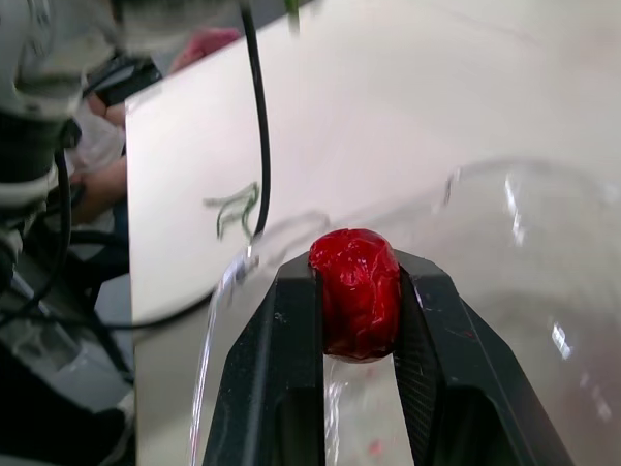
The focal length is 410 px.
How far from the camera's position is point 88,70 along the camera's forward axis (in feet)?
0.571

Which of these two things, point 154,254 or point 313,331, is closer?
point 313,331

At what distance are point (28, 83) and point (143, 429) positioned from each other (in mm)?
193

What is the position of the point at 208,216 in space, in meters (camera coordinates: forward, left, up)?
(0.354, 0.090, 0.015)

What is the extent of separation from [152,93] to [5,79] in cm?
58.5

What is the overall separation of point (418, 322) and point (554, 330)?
0.150 metres

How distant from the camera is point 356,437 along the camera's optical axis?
18.5 centimetres

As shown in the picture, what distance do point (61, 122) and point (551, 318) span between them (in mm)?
253

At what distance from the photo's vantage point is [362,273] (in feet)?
0.257

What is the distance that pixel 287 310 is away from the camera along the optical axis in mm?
70

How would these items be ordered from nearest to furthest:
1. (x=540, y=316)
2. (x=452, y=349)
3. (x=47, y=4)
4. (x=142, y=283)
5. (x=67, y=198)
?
1. (x=452, y=349)
2. (x=47, y=4)
3. (x=540, y=316)
4. (x=67, y=198)
5. (x=142, y=283)

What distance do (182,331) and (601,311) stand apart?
24.1 cm

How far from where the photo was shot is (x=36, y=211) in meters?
0.235

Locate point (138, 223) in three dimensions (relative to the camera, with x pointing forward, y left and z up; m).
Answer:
(0.394, 0.167, 0.009)

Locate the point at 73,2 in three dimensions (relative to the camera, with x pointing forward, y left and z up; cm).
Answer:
(14.5, 8.5, 8.3)

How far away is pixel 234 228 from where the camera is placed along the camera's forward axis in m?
0.328

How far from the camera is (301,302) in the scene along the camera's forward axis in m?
0.072

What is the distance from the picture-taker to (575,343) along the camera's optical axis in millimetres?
176

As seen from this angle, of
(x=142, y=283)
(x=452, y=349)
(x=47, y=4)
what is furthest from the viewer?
(x=142, y=283)

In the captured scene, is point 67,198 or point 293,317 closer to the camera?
point 293,317

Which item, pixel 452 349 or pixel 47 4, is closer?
pixel 452 349

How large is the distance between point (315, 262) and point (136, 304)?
0.899 ft

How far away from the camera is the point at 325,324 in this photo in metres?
0.080
